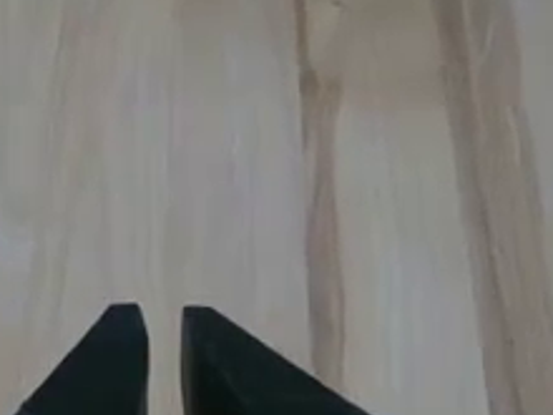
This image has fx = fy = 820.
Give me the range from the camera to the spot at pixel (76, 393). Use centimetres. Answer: 7.7 centimetres
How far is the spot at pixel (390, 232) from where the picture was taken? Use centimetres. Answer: 27.0 centimetres
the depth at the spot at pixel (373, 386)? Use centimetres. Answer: 24.9 centimetres
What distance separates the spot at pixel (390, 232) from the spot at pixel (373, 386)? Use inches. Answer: 1.9 inches
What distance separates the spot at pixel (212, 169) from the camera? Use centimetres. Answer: 28.6 centimetres
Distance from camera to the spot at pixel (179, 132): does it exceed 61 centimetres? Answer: no
